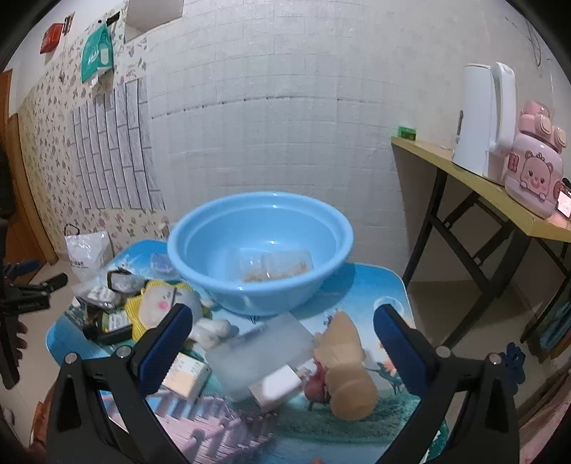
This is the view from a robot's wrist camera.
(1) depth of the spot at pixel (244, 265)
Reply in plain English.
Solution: The z-distance from the camera to the spot at pixel (244, 265) is 36.9 centimeters.
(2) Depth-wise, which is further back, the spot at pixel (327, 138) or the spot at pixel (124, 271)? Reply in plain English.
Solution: Of the spot at pixel (327, 138) and the spot at pixel (124, 271), the more distant from the viewpoint is the spot at pixel (327, 138).
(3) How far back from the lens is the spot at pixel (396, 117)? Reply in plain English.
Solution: The depth of the spot at pixel (396, 117) is 57.1 centimeters.
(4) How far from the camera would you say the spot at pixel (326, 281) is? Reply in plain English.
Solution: The distance from the camera to the spot at pixel (326, 281) is 33.8 centimeters.
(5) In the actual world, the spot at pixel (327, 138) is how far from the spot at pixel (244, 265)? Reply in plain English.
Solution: As the crow flies, the spot at pixel (327, 138) to the spot at pixel (244, 265) is 51.1 centimeters.
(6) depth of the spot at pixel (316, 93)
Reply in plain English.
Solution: From where the picture was taken, the spot at pixel (316, 93) is about 56.6 centimeters away.
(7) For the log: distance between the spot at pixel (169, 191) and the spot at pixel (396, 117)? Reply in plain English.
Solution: Between the spot at pixel (169, 191) and the spot at pixel (396, 117), the distance is 89.7 centimeters.
